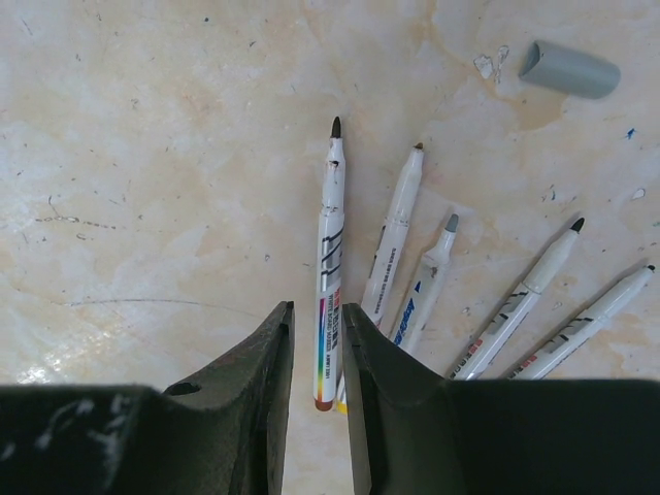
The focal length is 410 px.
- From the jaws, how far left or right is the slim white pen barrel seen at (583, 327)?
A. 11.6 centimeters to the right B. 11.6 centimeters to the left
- A.
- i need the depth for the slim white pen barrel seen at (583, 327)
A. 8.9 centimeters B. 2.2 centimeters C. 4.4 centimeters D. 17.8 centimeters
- D.
